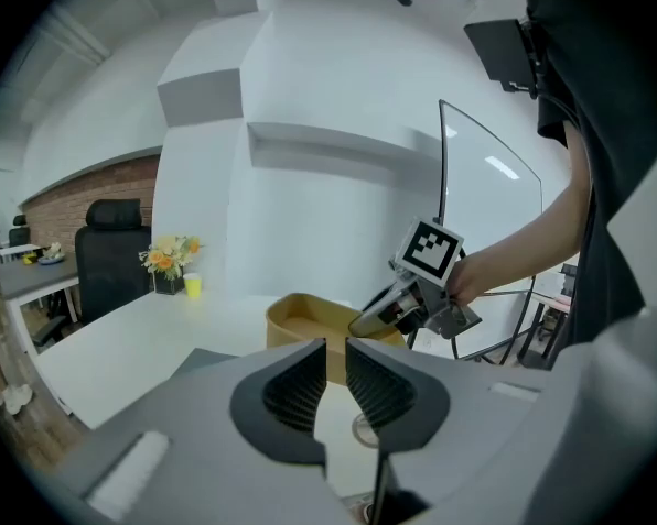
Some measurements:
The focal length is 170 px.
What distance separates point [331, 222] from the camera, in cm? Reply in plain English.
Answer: The distance between the camera and point [331, 222] comes out to 81.0cm.
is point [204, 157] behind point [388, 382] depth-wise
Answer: Yes
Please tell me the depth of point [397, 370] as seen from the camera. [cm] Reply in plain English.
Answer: In camera coordinates, point [397, 370] has a depth of 6.7cm.
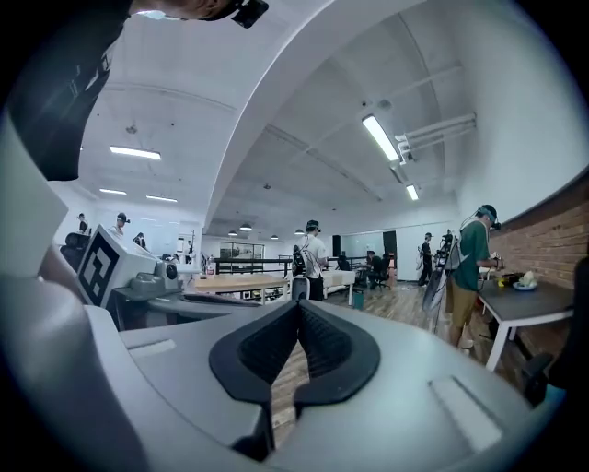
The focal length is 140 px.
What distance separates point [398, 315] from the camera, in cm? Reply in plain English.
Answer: The distance between the camera and point [398, 315] comes out to 194.1cm.
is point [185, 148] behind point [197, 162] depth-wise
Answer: No
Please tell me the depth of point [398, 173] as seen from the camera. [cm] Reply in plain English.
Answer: In camera coordinates, point [398, 173] has a depth of 248.7cm.
